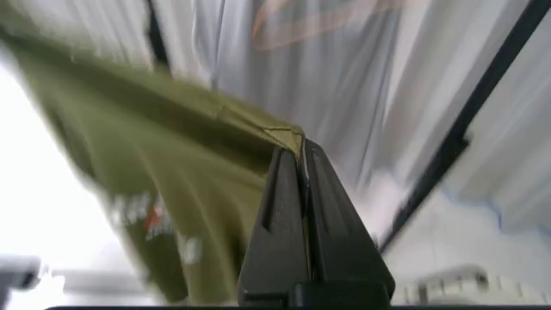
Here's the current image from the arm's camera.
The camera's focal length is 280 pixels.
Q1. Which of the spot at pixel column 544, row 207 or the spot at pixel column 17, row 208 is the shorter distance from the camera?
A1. spot at pixel column 544, row 207

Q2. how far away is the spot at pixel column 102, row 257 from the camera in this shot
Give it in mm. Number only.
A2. 1026

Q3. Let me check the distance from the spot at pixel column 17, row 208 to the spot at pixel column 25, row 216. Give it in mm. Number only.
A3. 65

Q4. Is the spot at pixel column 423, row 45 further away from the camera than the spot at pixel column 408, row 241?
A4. no

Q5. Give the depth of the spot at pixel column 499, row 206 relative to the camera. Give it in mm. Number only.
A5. 1110

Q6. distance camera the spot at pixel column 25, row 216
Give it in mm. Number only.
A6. 1131

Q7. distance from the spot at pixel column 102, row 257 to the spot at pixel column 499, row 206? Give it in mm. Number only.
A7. 1576

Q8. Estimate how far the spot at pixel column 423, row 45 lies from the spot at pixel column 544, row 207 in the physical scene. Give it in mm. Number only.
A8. 748

